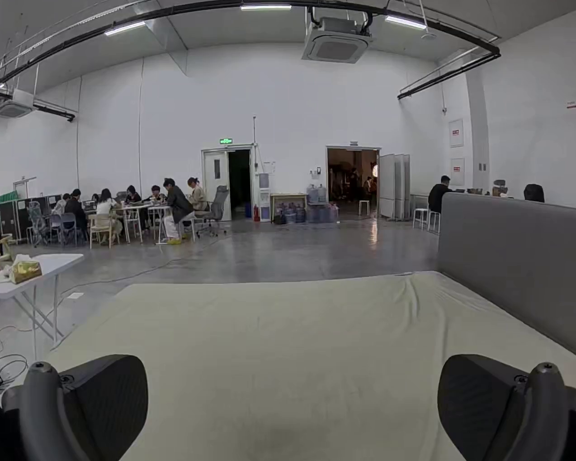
Question: For this image, determine the depth of the spot at pixel <216, 36>. Use m.
Answer: Roughly 5.79m.

Question: Report the depth difference of the spot at pixel <303, 252> with respect to the spot at pixel <413, 288>. Use m.
Answer: Roughly 2.85m.

Question: Using depth, how far is the spot at pixel <245, 212> from the spot at pixel <188, 82>? Use m.
Answer: Roughly 4.40m.

